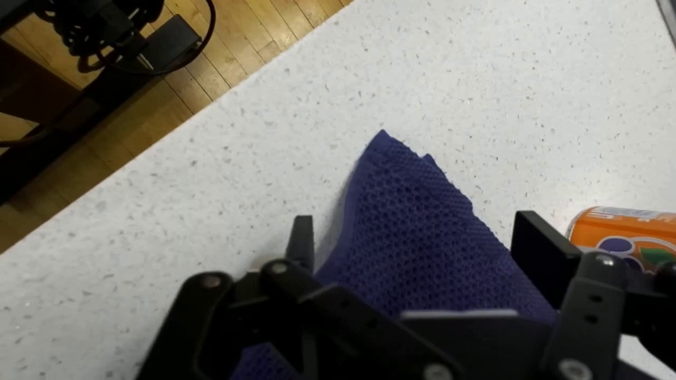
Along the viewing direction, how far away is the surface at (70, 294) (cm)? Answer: 16.8 cm, roughly.
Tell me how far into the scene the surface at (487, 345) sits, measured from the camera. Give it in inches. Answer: 3.3 in from the camera.
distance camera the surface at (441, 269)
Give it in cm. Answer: Roughly 21.8 cm.
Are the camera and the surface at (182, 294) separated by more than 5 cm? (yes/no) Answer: yes
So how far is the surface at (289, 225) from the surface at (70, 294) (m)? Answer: About 0.101 m, straight-line.
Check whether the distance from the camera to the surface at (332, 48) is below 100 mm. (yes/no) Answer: no
